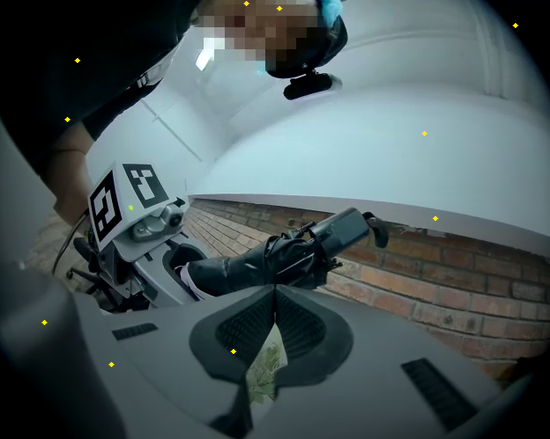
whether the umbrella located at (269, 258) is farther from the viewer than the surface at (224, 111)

no

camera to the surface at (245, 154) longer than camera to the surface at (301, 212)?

yes

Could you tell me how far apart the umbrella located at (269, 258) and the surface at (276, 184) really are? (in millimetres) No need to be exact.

Around 544 mm, point to point.

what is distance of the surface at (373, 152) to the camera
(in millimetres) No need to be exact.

The depth is 400 mm.

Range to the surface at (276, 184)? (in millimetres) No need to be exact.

Roughly 623 mm from the viewpoint.

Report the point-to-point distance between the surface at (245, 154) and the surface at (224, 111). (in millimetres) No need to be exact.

Estimated: 1884 mm.

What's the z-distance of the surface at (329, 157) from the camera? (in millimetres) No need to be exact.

523 mm.

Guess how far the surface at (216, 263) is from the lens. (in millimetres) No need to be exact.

About 128 mm from the camera.

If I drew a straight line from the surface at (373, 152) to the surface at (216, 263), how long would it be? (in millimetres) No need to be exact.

It's about 592 mm.

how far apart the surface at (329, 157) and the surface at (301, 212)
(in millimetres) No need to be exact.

Best guess: 277 mm.

